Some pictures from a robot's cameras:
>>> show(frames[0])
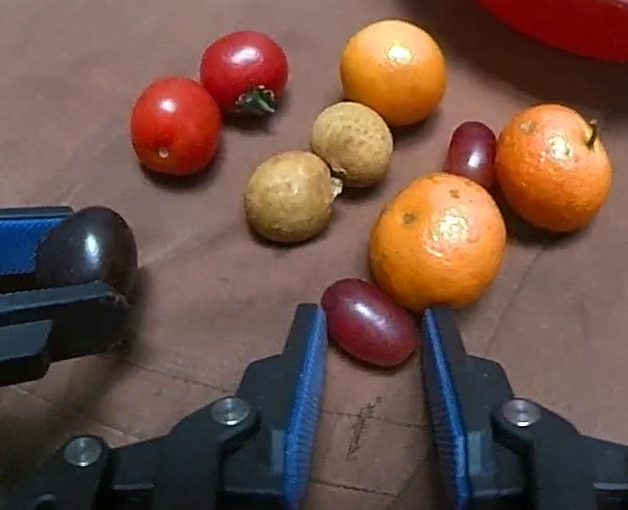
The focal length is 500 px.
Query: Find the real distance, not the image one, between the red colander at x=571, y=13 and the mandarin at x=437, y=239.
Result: 11.4 cm
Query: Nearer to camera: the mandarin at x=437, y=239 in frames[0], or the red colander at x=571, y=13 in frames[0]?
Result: the mandarin
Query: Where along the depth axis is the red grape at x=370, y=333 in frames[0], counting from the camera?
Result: 12.4 cm
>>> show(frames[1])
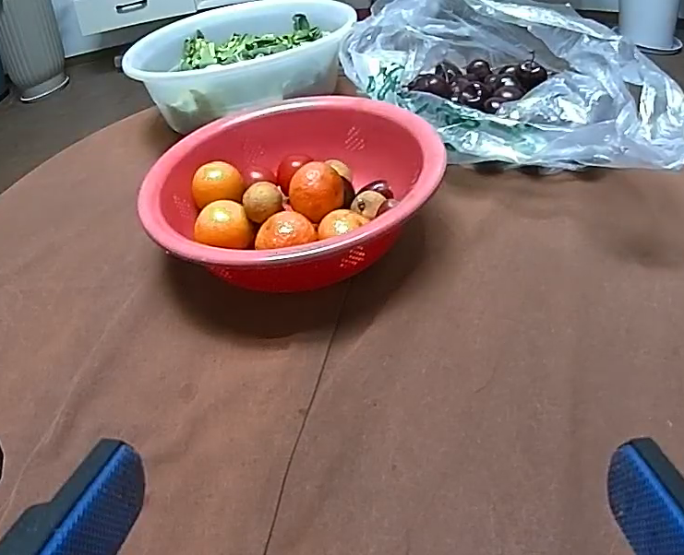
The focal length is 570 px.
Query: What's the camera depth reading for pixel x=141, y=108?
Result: 187.0 cm
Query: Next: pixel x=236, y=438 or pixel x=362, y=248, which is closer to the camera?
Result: pixel x=236, y=438
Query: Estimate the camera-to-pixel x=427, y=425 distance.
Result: 26.1 cm
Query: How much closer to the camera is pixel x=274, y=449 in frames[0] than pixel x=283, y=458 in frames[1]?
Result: 17.6 cm
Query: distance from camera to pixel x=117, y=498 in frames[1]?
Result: 9.8 cm
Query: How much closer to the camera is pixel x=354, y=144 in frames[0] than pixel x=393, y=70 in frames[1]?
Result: 27.7 cm
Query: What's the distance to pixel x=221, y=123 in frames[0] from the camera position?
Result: 15.9 cm
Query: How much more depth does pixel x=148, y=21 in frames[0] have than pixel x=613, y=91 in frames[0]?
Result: 3.4 cm
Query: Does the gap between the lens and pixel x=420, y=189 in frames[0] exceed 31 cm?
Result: no
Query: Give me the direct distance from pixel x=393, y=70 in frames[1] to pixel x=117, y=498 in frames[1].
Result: 39.1 cm
